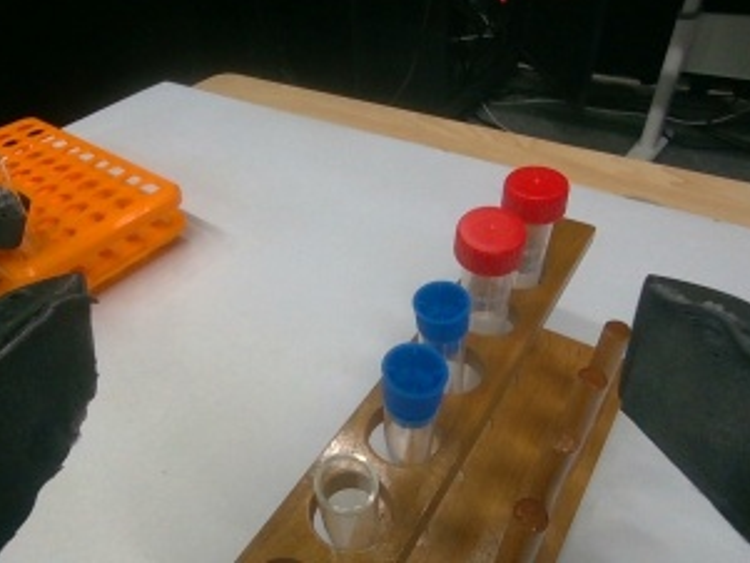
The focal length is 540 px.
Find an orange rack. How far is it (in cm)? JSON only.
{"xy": [105, 220], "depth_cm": 35.7}
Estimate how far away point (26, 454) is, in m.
0.070
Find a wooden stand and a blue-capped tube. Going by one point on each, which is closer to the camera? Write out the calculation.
Wooden stand: at (479, 506), depth ~ 21.3 cm
Blue-capped tube: at (412, 362), depth ~ 13.7 cm
Compare the depths: 13.7 < 21.3
Answer: blue-capped tube
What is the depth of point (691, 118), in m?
1.683
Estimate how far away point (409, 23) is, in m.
1.505
